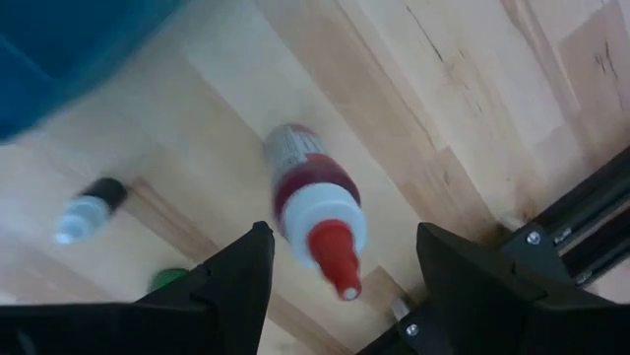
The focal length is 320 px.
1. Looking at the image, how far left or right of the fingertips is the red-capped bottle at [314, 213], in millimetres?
left 11
